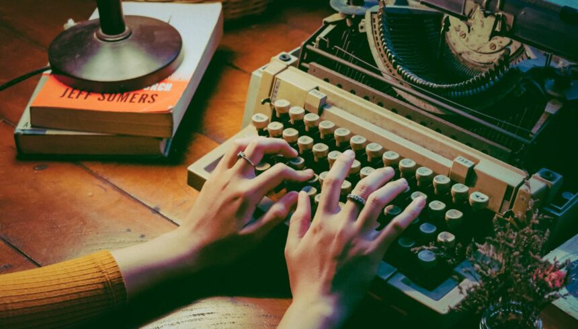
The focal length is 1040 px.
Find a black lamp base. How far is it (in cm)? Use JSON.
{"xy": [115, 56], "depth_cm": 108.8}
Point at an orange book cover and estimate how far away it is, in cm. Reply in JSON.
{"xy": [112, 101], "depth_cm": 105.6}
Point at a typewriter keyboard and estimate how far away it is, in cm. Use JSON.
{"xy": [439, 190], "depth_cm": 91.8}
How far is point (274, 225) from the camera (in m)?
0.92
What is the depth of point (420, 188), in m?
0.94
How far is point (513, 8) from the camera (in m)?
0.95
